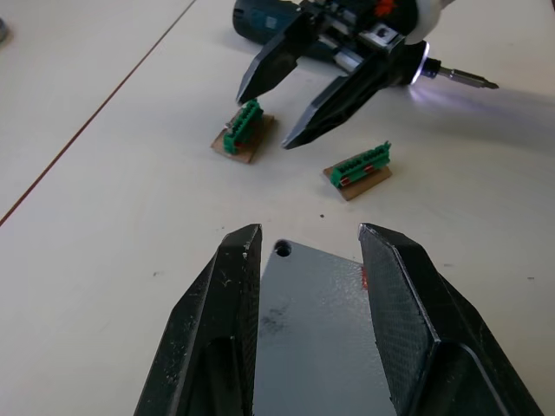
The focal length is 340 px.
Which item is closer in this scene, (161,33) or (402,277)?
(402,277)

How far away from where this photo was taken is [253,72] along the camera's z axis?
0.755 ft

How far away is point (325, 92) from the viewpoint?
0.204 meters

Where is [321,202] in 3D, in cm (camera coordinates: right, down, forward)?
(2.9, -0.3, 23.0)

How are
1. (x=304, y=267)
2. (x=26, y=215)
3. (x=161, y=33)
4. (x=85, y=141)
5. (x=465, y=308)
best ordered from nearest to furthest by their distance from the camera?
(x=465, y=308) → (x=304, y=267) → (x=26, y=215) → (x=85, y=141) → (x=161, y=33)

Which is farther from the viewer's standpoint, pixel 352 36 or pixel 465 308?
pixel 352 36

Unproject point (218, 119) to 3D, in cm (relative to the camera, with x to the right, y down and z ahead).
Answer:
(-4.6, -6.8, 26.5)

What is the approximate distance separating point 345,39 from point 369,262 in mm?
175

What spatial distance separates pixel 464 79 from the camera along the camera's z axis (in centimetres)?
29.4

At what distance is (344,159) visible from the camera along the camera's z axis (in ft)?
0.823

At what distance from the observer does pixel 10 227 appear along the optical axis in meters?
0.205

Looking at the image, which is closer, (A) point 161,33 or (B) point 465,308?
(B) point 465,308

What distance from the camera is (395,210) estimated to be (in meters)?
0.231

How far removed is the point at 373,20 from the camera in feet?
0.667

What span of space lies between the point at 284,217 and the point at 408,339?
0.158 m

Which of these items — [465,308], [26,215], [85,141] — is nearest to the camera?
[465,308]

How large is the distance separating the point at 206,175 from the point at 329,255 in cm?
12.0

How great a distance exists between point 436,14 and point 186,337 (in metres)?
0.235

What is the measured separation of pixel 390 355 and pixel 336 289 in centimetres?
6.6

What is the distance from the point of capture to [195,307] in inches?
2.60

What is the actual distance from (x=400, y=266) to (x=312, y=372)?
0.228ft

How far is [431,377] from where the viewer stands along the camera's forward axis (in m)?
0.060

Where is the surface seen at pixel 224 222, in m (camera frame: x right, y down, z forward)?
(-0.034, 0.010, 0.217)
